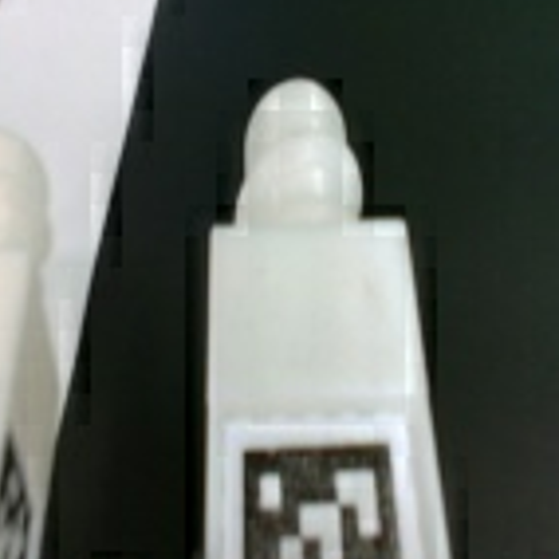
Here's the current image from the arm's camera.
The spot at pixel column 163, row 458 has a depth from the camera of 147 mm.
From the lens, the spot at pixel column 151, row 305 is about 163 mm away.
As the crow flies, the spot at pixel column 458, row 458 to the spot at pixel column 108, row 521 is 84 mm.
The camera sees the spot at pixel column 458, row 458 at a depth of 153 mm.
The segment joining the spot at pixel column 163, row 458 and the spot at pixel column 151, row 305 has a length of 26 mm.
